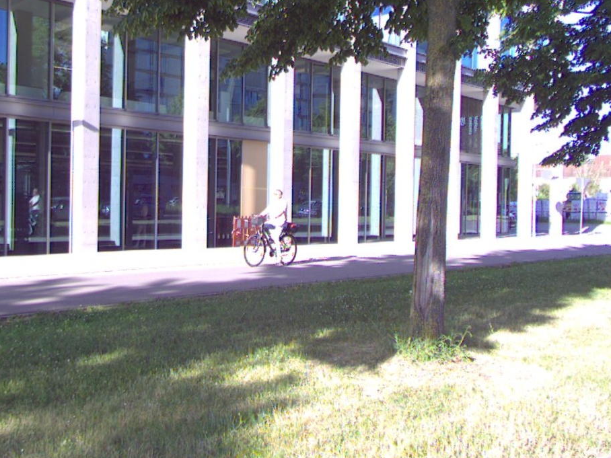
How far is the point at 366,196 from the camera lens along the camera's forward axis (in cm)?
2855

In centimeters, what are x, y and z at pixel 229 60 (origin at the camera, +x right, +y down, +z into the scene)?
(-101, -214, 872)

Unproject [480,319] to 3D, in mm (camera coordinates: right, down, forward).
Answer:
(2086, 1070, 8914)

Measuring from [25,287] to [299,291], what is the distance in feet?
14.4

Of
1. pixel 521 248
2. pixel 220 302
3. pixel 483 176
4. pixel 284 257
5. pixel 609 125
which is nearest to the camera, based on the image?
pixel 220 302

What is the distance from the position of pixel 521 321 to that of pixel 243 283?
474 centimetres

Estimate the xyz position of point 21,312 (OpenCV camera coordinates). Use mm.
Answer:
(-3647, 1053, 8168)

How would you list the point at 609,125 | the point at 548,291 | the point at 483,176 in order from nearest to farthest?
the point at 548,291
the point at 609,125
the point at 483,176

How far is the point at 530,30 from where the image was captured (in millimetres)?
14698

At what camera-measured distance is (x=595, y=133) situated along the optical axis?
15611 mm

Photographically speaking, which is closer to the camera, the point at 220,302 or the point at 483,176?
the point at 220,302

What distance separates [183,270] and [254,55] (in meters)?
6.06

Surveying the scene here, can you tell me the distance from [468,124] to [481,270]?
20.8m

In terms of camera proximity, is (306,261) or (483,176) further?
(483,176)

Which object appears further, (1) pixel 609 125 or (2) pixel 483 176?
(2) pixel 483 176

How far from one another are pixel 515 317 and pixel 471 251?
13.5 meters

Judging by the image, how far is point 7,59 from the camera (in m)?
15.8

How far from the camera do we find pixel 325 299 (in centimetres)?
979

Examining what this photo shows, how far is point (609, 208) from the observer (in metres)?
57.5

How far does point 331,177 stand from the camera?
29.4 m

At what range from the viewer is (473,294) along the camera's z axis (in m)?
11.4

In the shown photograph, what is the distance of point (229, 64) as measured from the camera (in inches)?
344

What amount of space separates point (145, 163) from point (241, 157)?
55.5 metres
